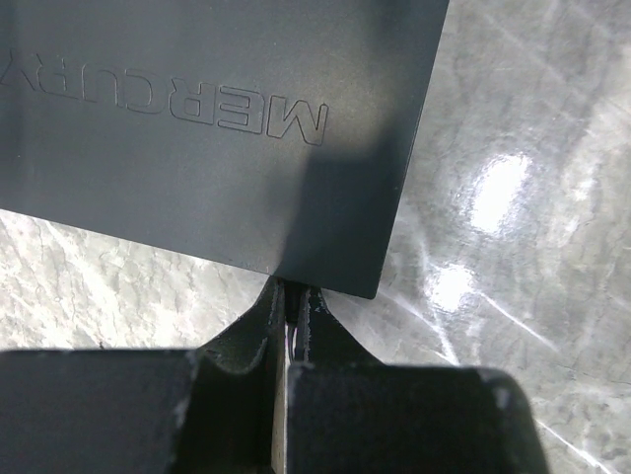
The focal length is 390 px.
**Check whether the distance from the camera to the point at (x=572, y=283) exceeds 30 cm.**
nope

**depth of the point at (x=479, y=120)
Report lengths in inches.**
It's 4.7 in away.

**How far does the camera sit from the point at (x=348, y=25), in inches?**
Estimated at 4.1 in.

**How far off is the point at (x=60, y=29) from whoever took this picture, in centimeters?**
The depth is 11.2 cm.

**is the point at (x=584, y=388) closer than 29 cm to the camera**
yep

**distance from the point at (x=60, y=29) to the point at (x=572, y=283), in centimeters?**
~18.2 cm

